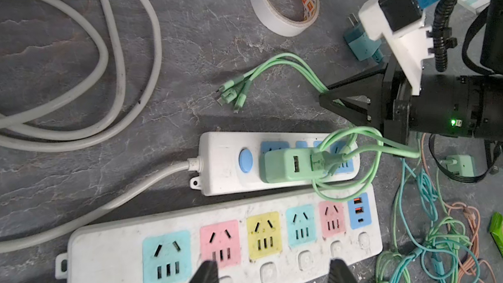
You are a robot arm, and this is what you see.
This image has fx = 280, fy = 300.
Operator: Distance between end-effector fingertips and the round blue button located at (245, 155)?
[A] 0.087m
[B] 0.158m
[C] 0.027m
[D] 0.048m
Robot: B
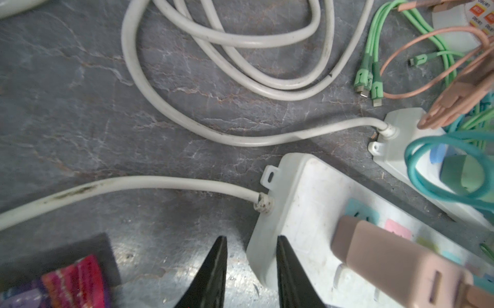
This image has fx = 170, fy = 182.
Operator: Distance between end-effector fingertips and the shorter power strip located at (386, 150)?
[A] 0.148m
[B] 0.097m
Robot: A
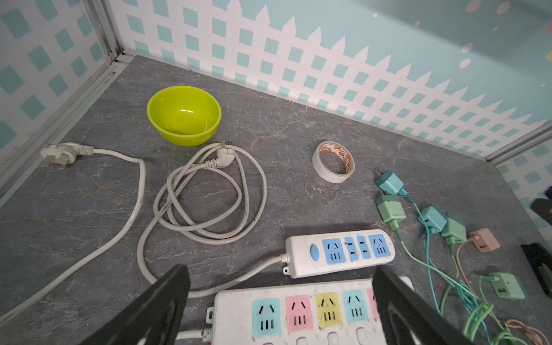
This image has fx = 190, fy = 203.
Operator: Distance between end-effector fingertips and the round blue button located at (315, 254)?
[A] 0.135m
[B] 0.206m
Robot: B
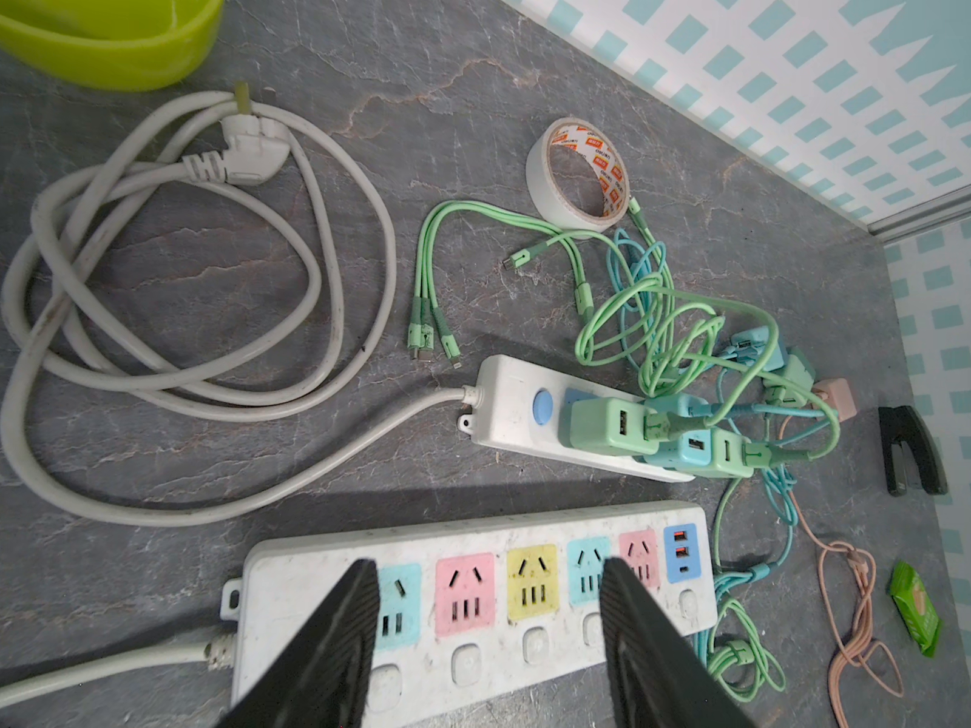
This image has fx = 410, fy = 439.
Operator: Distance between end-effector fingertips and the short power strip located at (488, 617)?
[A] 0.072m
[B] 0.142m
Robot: B
